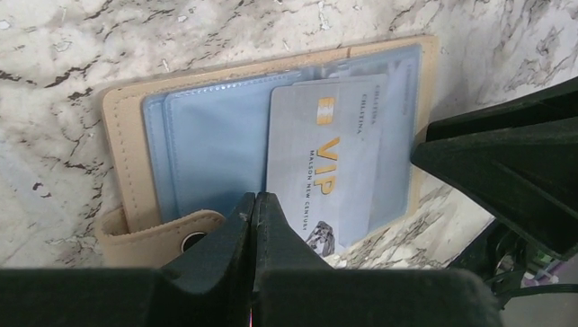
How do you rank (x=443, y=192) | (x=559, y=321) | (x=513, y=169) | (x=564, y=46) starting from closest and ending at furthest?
1. (x=513, y=169)
2. (x=443, y=192)
3. (x=564, y=46)
4. (x=559, y=321)

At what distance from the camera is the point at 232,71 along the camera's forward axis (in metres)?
0.140

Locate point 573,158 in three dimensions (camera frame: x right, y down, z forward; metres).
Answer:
(0.118, -0.002, 0.164)

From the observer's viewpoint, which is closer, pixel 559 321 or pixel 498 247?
pixel 498 247

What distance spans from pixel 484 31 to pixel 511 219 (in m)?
0.110

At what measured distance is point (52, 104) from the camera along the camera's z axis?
111 millimetres

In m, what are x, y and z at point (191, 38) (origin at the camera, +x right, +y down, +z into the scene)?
(-0.033, -0.042, 0.128)

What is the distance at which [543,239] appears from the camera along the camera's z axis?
18.2cm

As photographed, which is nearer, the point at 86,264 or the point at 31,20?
the point at 31,20

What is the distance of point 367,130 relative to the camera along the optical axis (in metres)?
0.184

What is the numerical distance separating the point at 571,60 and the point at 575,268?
260 mm

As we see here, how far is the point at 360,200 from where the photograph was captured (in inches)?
7.76

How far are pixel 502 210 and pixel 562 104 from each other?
0.183 ft

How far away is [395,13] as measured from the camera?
179 millimetres

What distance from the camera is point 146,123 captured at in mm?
123

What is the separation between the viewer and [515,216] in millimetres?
189

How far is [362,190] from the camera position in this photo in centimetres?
19.6

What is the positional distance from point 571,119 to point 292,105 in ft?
0.374

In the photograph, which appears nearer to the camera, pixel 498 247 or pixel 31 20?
pixel 31 20

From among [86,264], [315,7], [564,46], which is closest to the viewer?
[86,264]

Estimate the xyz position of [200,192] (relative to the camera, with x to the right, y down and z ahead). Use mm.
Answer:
(-33, 11, 142)

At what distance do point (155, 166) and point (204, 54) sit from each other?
4.2 cm

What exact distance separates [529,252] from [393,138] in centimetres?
25.2
